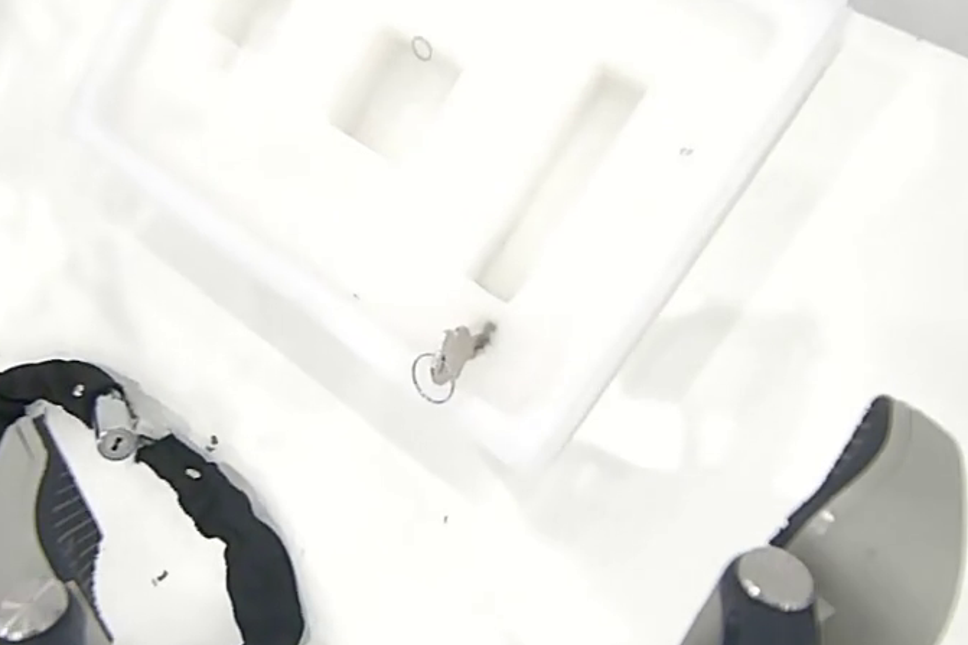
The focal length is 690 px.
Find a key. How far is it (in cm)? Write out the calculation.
Location: (458, 355)
Edges: (421, 394), (468, 328)
Size in pixels = sqrt((468 - 421)**2 + (394 - 328)**2) = 81 px
Physical size ~ 3.3 cm
Distance from the camera = focal length * physical size / size in pixels = 690 * 3.3 / 81 = 28.1 cm
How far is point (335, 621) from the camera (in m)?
0.34
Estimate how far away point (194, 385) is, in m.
0.37
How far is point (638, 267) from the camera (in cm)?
25.6
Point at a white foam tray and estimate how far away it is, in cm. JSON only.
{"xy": [742, 15], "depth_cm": 24.5}
